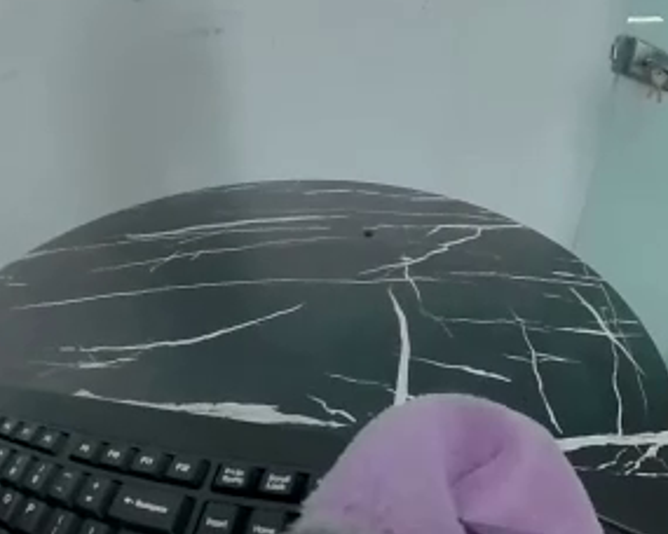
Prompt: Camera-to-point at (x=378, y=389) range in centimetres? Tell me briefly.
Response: Roughly 19.4 cm from the viewpoint.

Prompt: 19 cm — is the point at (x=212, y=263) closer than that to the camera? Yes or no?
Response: No.

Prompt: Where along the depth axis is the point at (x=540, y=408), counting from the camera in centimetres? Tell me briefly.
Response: 16.8 cm from the camera.

